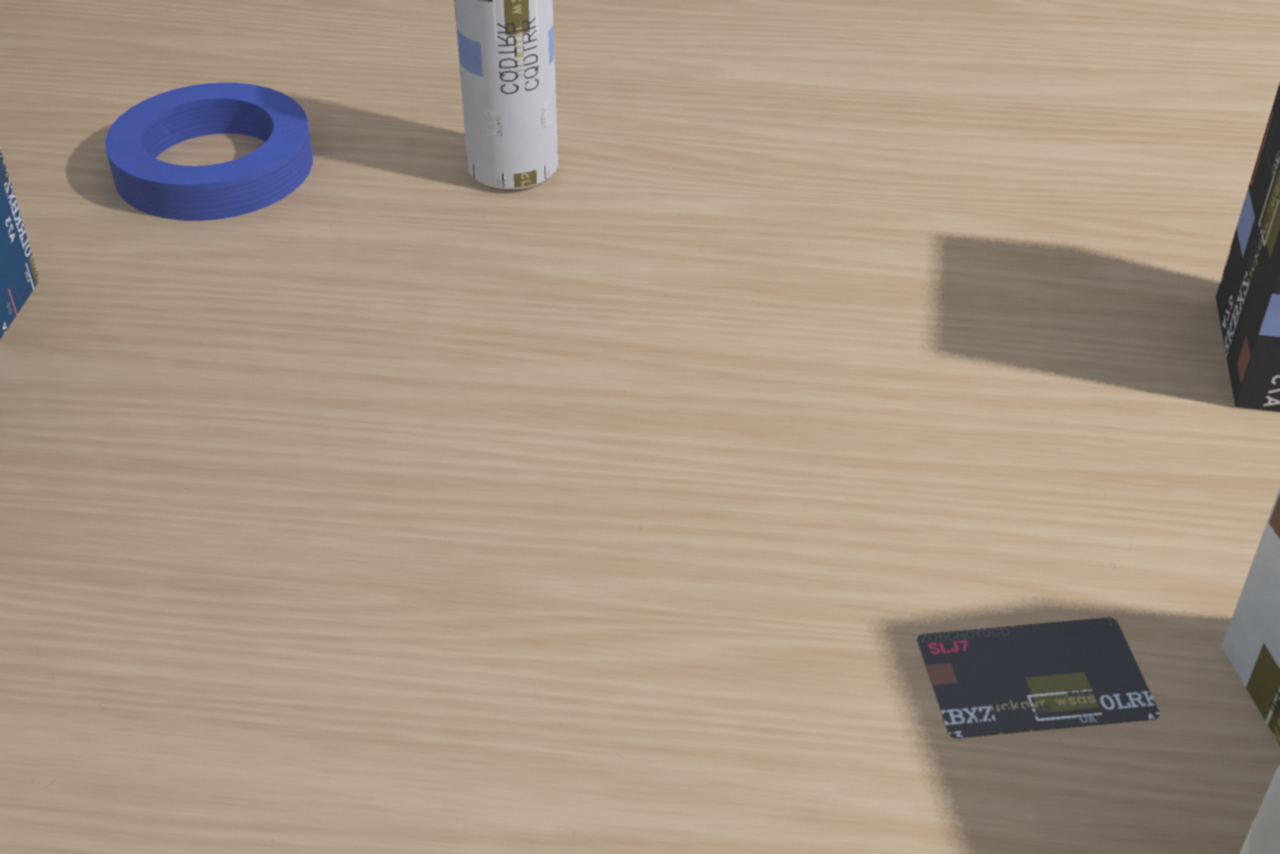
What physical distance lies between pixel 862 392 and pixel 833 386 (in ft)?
0.05

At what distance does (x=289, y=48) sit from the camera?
1045 millimetres

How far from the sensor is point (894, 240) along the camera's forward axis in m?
0.88

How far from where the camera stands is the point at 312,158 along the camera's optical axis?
3.077 ft

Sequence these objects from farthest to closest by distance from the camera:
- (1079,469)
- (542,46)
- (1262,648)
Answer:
(542,46) > (1079,469) > (1262,648)

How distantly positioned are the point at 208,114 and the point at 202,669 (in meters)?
0.43

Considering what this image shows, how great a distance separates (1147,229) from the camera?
887 mm

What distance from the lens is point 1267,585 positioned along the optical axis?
612mm

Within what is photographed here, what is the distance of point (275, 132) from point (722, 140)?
0.26m

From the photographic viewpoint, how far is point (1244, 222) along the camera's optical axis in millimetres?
793

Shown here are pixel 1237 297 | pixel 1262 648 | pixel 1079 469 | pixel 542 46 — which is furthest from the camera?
pixel 542 46

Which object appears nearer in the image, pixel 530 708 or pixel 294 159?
pixel 530 708

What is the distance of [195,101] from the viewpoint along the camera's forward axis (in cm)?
94.5

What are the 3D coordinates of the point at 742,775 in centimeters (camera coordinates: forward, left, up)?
(60.5, -3.9, -13.3)

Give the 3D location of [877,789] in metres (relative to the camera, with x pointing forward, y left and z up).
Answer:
(0.601, -0.090, -0.137)

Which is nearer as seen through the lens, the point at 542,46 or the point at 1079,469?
the point at 1079,469

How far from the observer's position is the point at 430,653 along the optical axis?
2.136 ft

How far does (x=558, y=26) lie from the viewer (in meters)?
1.07

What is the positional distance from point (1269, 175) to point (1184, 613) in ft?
0.74

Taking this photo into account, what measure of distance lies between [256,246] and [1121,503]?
475 mm

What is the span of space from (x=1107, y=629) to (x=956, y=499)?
0.309 feet

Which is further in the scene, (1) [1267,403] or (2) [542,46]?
(2) [542,46]

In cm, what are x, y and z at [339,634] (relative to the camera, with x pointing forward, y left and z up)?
(65.9, 12.5, -8.6)
